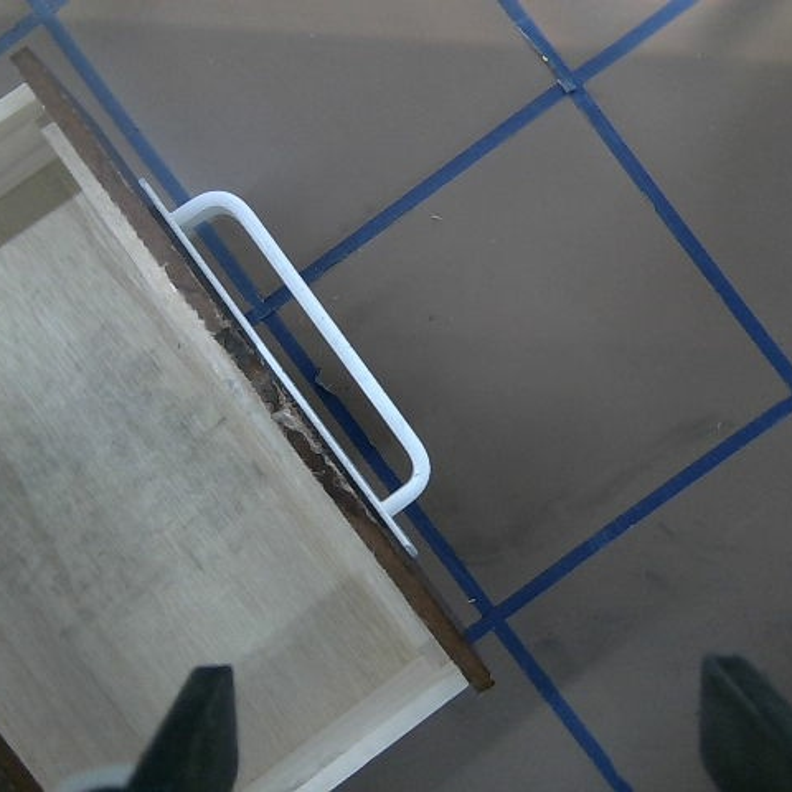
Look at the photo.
alignment offset from the gripper axis to the white plastic bar handle at (210, 205) = left: 99 mm, up: 124 mm
depth of the white plastic bar handle at (210, 205) = 336 mm
